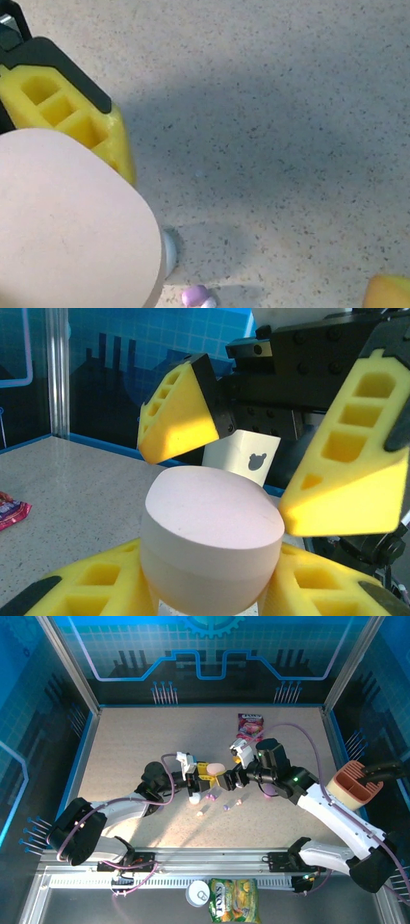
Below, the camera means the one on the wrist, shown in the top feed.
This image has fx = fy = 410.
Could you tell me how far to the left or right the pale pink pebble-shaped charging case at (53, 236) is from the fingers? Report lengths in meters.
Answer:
Best guess: 0.026 metres to the left.
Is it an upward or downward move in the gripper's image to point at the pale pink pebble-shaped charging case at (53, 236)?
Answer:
Move the hand up.
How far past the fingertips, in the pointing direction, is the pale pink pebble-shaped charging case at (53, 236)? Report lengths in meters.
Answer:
0.005 metres or so.
